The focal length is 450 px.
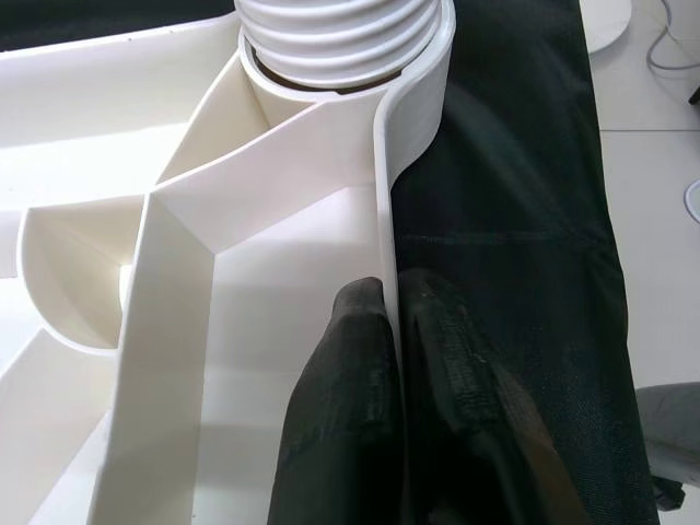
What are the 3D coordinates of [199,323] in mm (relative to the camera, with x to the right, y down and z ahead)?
(-49, 19, 139)

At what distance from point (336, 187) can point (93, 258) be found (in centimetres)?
8.4

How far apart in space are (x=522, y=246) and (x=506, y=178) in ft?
0.077

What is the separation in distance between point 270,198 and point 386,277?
0.234 feet

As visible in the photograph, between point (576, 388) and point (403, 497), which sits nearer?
point (403, 497)

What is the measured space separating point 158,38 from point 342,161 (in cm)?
7.2

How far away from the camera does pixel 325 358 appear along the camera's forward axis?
0.067 m

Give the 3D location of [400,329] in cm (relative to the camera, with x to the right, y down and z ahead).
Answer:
(0.8, 1.2, 7.8)

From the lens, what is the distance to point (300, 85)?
0.125 metres

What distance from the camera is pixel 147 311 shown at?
0.390ft

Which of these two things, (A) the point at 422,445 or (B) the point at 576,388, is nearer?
(A) the point at 422,445

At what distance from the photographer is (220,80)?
0.144 meters

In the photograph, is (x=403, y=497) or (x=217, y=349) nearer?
(x=403, y=497)

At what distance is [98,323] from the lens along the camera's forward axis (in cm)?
13.6

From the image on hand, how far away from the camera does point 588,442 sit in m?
0.103

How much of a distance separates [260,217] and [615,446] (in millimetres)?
117

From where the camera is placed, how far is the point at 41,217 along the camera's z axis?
135 millimetres

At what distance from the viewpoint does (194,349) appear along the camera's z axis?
13.4cm

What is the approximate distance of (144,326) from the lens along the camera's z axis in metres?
0.116

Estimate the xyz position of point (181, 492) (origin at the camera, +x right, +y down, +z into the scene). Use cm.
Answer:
(-4.5, 5.9, 11.5)

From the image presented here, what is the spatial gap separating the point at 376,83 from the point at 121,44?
9.2cm
